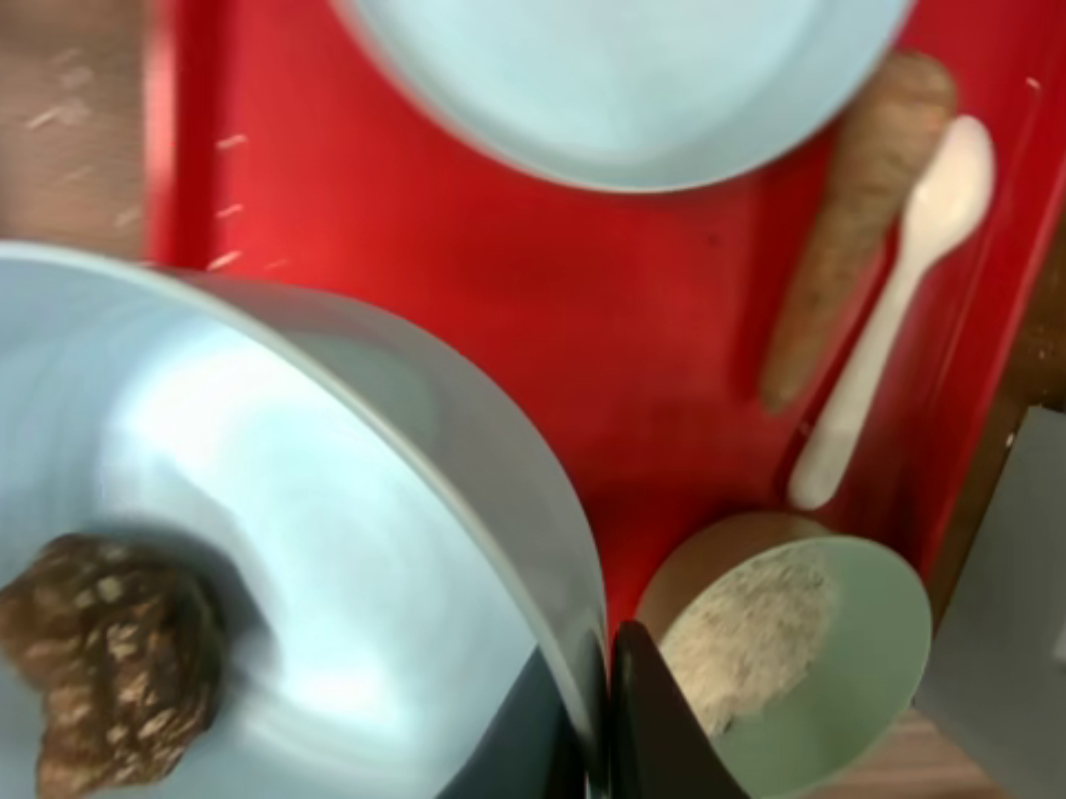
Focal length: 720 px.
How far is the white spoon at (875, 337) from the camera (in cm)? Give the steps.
Real size ≈ 15.3 cm
Edge pixels: (791, 496), (986, 132)
Size in pixels = √((986 - 791)² + (496 - 132)²) = 413 px
Distance from the camera = focal length · real size / size in pixels = 720 · 15.3 / 413 = 26.7 cm
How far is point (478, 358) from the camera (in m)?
0.242
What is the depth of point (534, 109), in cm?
21.8
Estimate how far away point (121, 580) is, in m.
0.108
